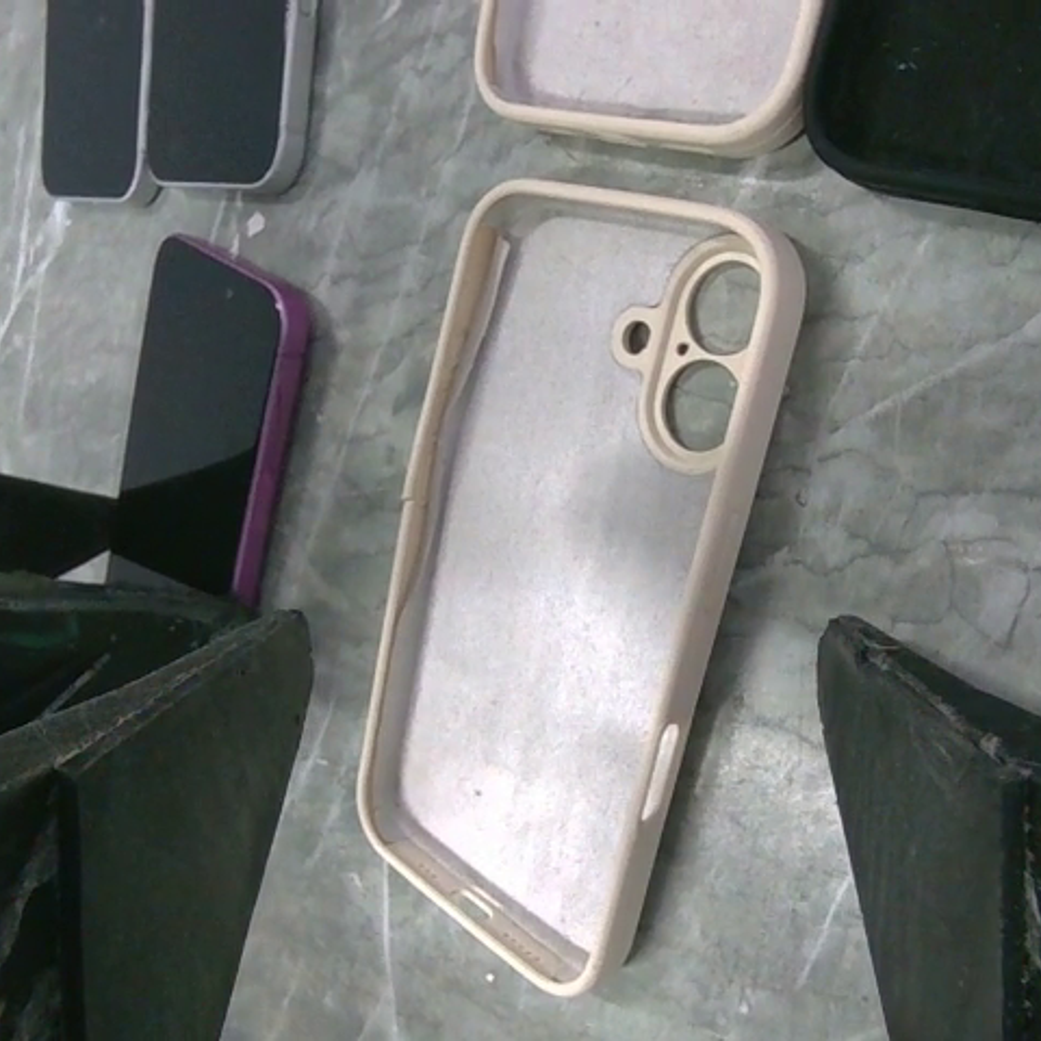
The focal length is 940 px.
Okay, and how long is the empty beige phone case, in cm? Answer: 15.2 centimetres
